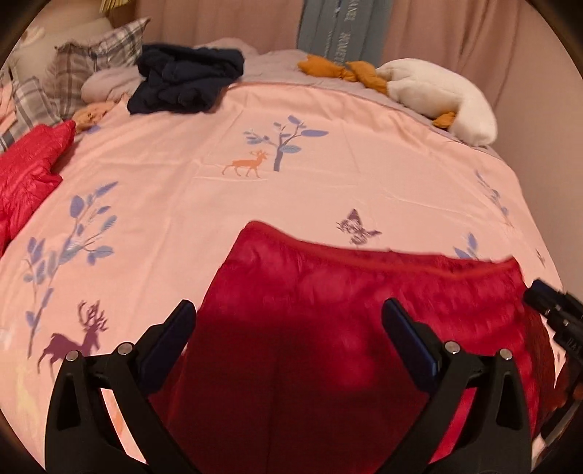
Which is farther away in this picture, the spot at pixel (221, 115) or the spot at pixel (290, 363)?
the spot at pixel (221, 115)

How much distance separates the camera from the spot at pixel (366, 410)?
90 mm

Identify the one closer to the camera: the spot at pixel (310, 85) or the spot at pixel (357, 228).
the spot at pixel (357, 228)

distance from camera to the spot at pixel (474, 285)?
154 mm

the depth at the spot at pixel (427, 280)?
150 mm

